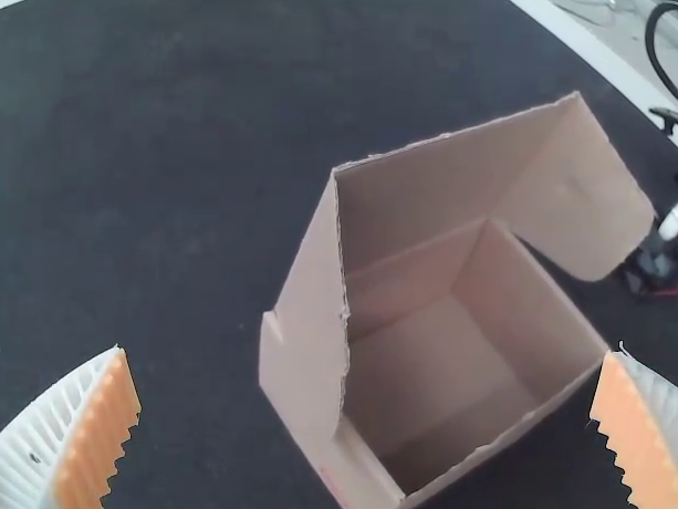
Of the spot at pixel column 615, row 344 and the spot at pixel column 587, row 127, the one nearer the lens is the spot at pixel column 587, row 127.
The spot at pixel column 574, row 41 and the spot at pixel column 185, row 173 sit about 641 millimeters from each other.
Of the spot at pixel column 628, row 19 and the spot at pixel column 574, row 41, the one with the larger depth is the spot at pixel column 628, row 19.
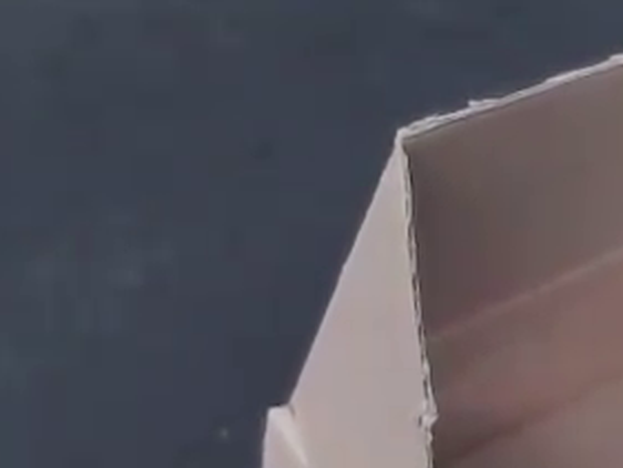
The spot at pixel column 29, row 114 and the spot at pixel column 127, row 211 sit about 74 millimeters from each other.
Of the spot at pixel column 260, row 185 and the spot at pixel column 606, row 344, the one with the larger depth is the spot at pixel column 260, row 185.
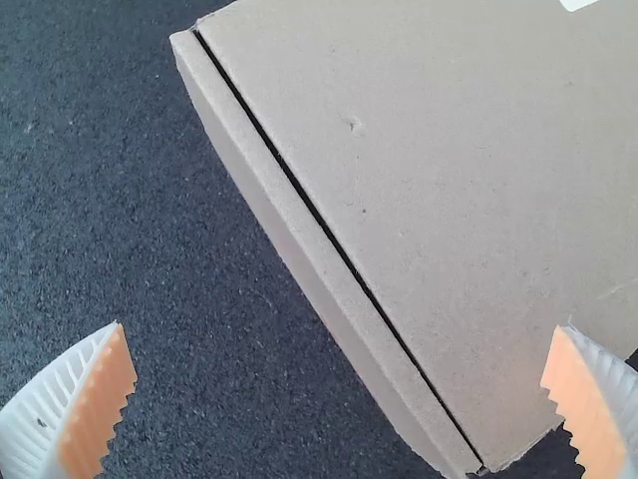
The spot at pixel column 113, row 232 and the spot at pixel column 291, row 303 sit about 76 millimeters from each other.
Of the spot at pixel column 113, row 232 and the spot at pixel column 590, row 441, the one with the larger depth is the spot at pixel column 113, row 232.
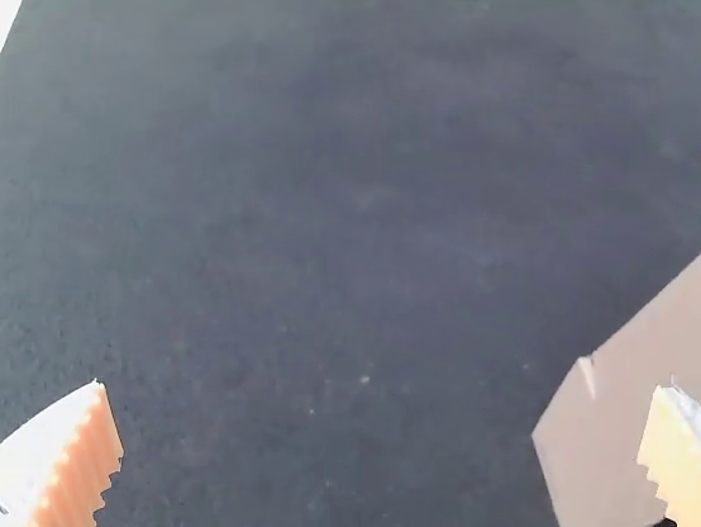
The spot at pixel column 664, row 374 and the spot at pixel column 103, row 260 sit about 339 millimeters from each other.
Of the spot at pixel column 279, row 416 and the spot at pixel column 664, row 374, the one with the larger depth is the spot at pixel column 279, row 416.
